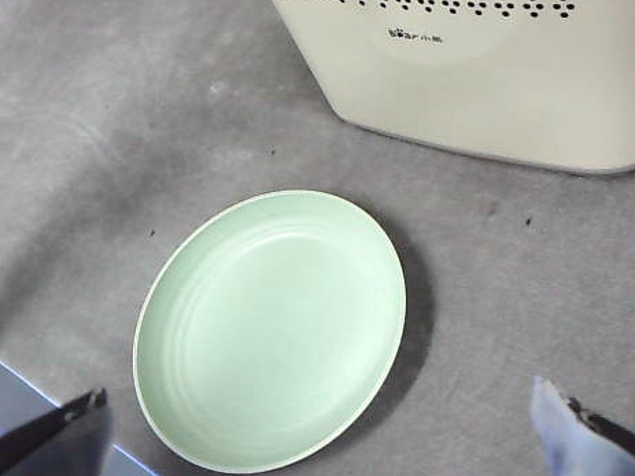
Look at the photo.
The Euclidean distance from the toaster seen at (571, 65) to the plate seen at (272, 321) measures 243mm.
Between the plate and the toaster, the more distant from the lens is the plate.
Edge to edge, the plate spans 197mm.
